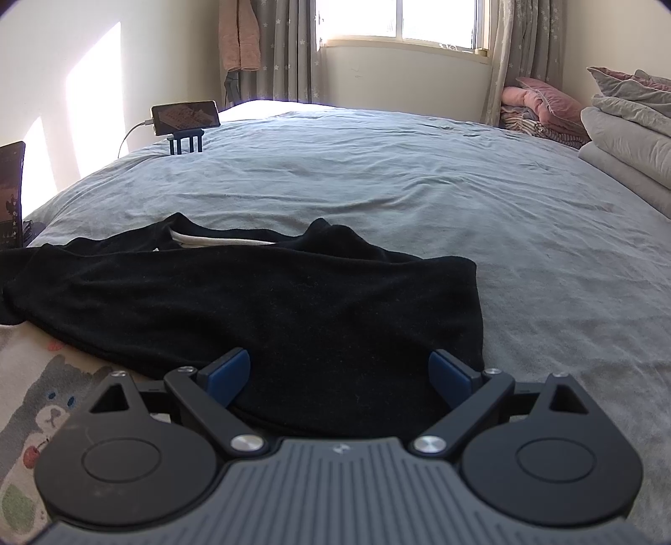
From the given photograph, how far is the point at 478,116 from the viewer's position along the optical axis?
1978 millimetres

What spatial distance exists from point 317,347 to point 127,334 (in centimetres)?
11.7

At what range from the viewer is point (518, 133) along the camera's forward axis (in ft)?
3.690

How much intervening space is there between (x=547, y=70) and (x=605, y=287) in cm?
255.0

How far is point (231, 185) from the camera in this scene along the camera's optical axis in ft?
1.238

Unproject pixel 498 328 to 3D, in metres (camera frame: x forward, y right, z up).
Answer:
(0.183, 0.104, -0.032)

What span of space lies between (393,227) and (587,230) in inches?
11.61

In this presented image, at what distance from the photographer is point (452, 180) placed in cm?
41.7

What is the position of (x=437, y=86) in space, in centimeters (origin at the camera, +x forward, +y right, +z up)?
(192.8, 74.2, 143.2)

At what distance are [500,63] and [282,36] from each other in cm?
156.8

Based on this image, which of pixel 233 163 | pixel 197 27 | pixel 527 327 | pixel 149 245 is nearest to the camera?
pixel 527 327

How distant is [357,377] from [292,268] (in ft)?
0.301

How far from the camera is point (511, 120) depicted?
5.588 ft

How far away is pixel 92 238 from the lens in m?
0.271

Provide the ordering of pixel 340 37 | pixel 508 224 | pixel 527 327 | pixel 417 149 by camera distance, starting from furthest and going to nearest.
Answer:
1. pixel 340 37
2. pixel 417 149
3. pixel 508 224
4. pixel 527 327

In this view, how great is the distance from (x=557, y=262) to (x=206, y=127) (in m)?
0.701

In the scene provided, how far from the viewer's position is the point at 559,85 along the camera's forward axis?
1661mm

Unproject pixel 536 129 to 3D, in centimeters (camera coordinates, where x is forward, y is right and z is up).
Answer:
(145.5, 120.5, 90.6)

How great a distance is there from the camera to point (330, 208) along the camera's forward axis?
0.315m

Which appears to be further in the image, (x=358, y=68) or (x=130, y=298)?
(x=358, y=68)

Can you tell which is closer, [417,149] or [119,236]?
[119,236]

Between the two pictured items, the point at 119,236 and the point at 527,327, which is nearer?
the point at 527,327

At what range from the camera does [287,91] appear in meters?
1.961
